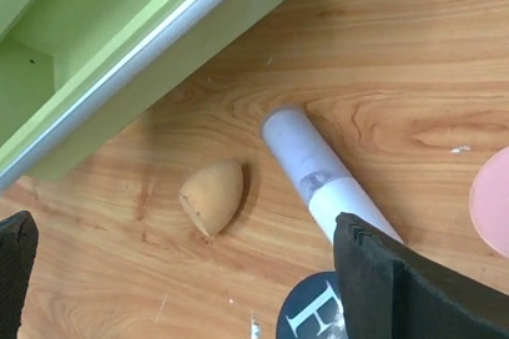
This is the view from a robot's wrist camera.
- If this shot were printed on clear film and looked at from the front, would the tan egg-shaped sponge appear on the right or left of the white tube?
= left
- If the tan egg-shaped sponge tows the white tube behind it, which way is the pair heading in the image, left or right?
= left
